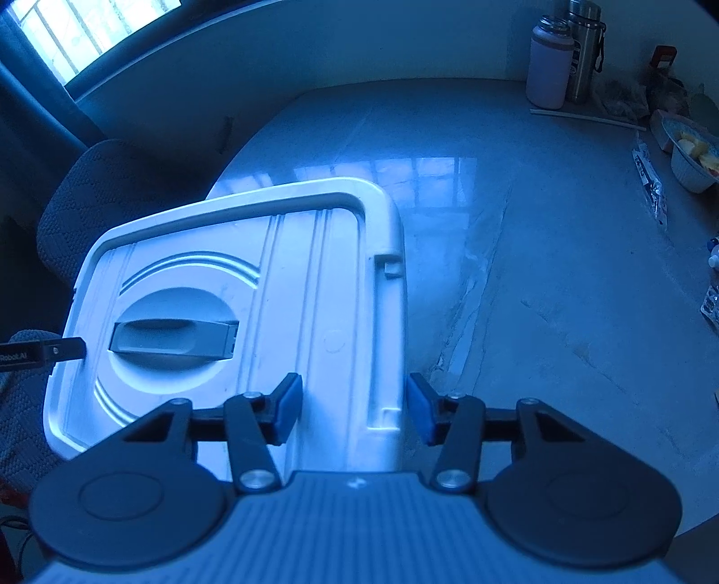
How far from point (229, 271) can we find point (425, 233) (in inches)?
10.80

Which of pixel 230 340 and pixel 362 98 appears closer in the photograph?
pixel 230 340

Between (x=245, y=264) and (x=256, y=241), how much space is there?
0.019 m

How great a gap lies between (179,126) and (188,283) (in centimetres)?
81.5

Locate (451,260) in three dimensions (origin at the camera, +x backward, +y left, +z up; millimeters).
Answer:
(-390, -115, 45)

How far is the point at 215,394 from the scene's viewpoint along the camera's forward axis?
0.174m

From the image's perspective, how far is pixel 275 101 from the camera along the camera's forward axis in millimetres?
700

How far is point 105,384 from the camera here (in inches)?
7.59

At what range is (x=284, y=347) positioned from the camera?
0.587 ft

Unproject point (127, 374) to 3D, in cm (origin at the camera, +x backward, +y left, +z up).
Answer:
(-19.6, 16.8, -5.7)

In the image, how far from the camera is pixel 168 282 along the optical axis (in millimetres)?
225

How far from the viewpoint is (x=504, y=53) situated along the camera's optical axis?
0.506 m

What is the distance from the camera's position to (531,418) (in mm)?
75

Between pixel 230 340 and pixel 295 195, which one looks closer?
pixel 230 340

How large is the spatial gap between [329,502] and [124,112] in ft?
3.600

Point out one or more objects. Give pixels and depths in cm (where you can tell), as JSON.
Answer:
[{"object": "pink bottle", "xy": [549, 65], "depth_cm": 41.1}, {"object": "grey handle", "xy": [173, 338], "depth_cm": 19.5}, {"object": "grey table", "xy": [539, 270], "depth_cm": 35.9}, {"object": "steel flask", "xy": [584, 50]}, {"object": "white storage box", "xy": [252, 315], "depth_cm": 19.4}]

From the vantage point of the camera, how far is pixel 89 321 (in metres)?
0.236

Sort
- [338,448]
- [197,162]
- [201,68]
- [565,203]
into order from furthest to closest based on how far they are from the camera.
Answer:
1. [197,162]
2. [201,68]
3. [565,203]
4. [338,448]
